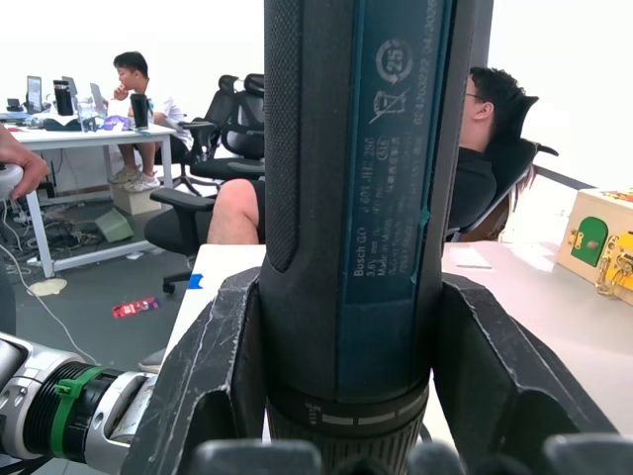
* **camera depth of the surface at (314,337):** 7.1 cm
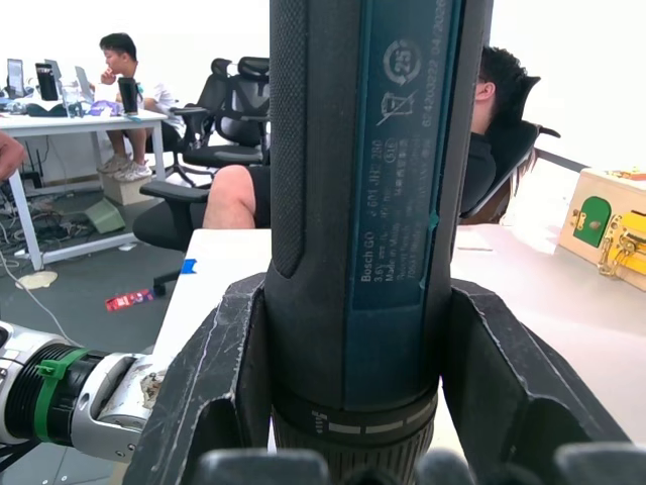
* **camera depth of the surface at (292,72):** 6.1 cm
